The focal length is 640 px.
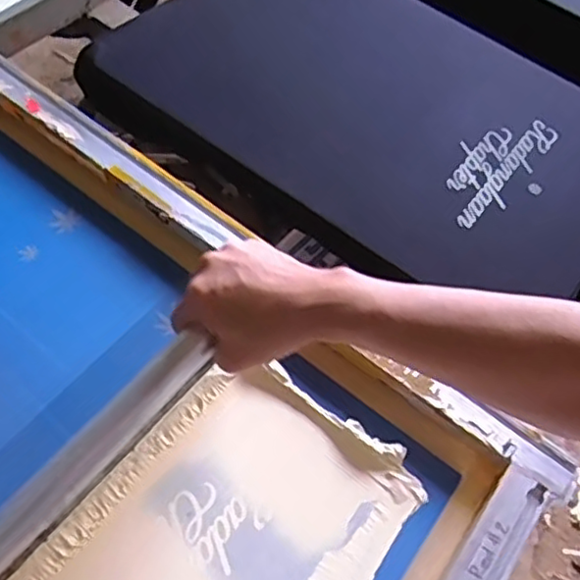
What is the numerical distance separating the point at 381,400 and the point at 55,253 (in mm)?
352

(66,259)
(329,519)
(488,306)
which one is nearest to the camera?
(488,306)

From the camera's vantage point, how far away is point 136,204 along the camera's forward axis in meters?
0.673

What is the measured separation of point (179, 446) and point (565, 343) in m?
0.328

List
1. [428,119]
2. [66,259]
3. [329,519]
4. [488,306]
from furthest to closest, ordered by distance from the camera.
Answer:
[428,119]
[66,259]
[329,519]
[488,306]

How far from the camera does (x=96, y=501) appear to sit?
0.524m

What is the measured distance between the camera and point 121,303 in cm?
61.6

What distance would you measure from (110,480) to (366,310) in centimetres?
26.4

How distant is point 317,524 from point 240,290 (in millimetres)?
222

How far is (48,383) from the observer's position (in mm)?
571

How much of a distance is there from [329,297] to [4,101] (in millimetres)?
507

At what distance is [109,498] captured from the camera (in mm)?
528

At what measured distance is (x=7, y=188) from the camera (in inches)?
26.90

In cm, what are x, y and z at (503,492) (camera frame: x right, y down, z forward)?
(17.8, 16.8, 53.1)

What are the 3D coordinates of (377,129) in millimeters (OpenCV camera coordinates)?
(105, -193, 752)

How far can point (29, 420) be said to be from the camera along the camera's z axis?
1.814ft

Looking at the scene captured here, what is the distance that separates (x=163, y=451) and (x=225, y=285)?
0.192 metres

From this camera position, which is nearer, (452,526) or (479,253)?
(452,526)

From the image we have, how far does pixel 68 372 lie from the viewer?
0.576 metres

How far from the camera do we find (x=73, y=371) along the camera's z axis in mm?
577

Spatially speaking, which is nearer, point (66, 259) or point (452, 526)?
point (452, 526)

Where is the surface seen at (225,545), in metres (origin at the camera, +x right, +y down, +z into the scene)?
(-0.051, 0.203, 0.520)
